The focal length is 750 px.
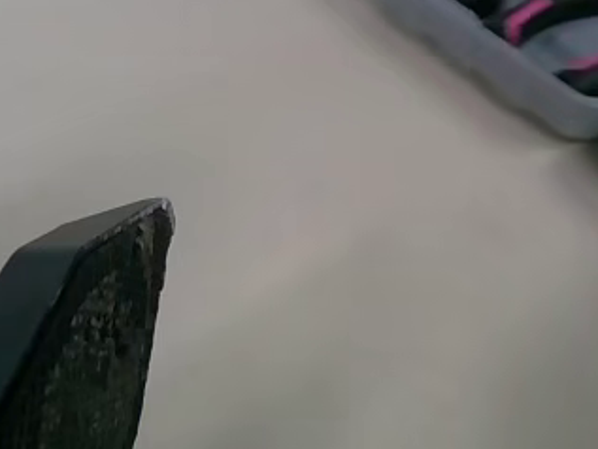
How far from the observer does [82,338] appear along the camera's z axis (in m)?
0.072

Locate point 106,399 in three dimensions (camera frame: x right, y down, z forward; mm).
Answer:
(-19, 17, 79)

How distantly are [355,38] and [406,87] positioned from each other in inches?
1.26

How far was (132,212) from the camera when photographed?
95 mm

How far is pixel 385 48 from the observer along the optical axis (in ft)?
0.892

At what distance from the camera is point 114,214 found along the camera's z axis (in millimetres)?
96

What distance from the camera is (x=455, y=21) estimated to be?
246mm

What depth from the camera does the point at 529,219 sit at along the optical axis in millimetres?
224

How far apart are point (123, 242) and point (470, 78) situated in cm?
20.4

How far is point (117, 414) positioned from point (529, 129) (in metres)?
0.201

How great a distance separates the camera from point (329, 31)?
0.275m

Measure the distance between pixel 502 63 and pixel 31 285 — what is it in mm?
198

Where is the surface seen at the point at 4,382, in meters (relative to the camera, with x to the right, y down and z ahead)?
(-0.023, 0.012, 0.061)

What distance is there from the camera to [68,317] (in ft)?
0.227

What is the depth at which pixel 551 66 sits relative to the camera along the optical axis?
0.241 meters

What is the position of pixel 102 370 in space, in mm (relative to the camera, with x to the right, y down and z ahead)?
(-19, 14, 77)
